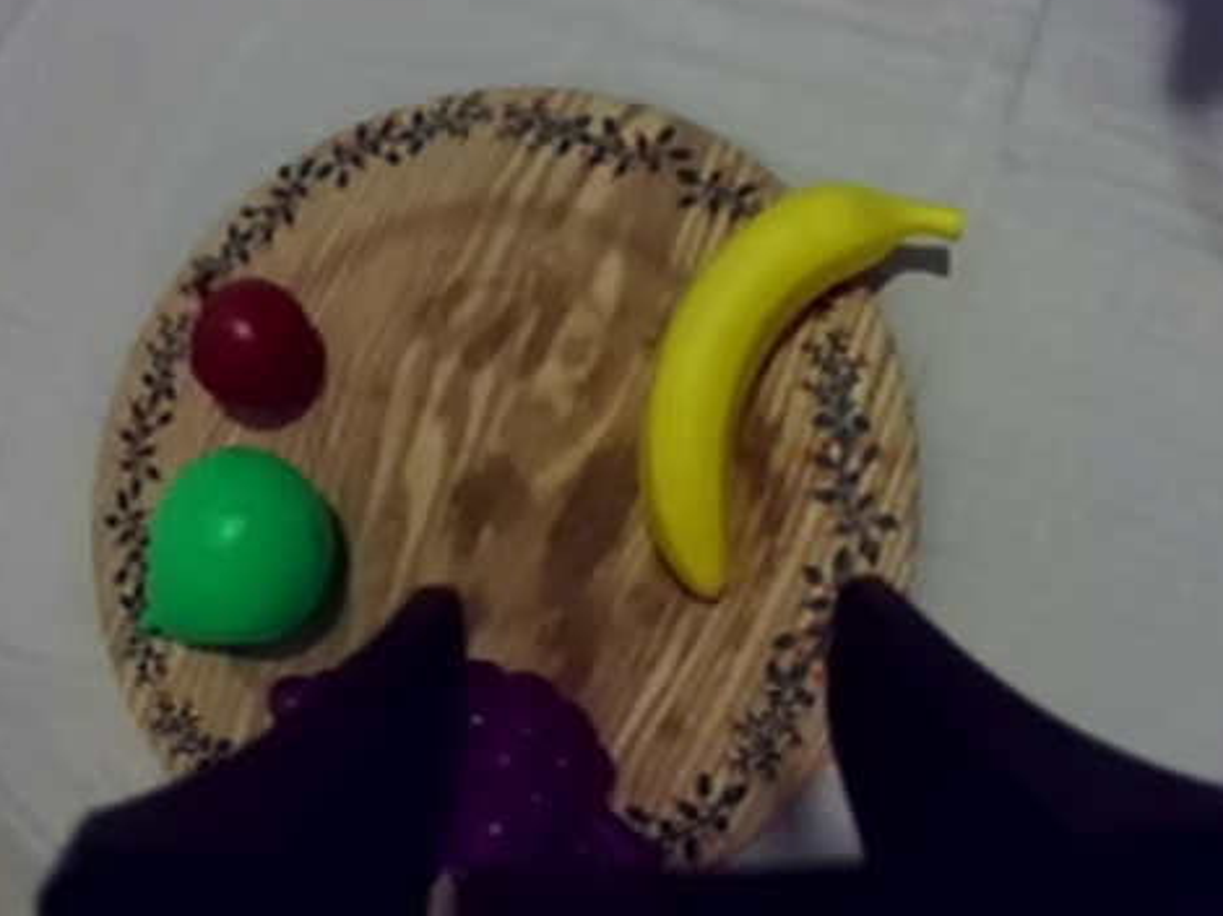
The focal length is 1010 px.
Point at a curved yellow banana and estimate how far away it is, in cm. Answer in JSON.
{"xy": [732, 381], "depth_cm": 33.0}
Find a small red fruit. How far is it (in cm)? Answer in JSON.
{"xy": [256, 344], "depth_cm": 36.3}
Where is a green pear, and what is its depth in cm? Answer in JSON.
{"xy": [238, 542], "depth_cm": 32.6}
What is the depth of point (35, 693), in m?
0.386
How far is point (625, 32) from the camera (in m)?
0.426
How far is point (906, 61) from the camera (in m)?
0.391
